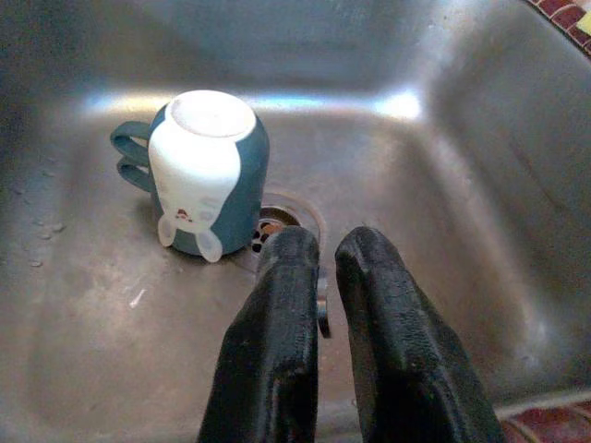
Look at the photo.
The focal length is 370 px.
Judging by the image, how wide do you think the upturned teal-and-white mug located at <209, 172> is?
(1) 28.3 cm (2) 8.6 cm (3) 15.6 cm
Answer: (2) 8.6 cm
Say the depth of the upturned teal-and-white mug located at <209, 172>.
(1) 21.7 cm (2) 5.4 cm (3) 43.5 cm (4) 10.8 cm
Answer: (1) 21.7 cm
